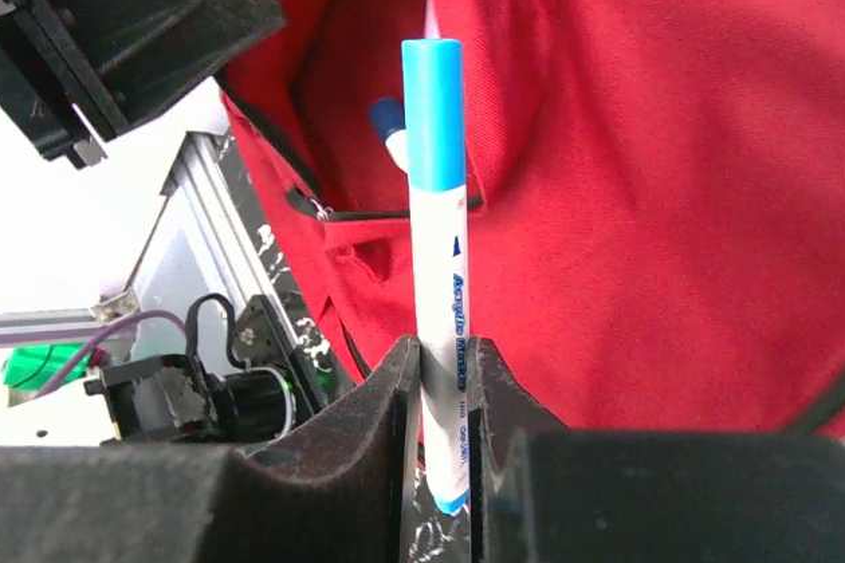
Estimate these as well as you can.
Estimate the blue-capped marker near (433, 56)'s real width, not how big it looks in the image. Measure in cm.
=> Around 1.2 cm
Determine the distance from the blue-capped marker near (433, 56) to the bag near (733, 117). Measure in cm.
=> Around 12.2 cm
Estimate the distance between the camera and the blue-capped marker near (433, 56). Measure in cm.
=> Around 11.3 cm
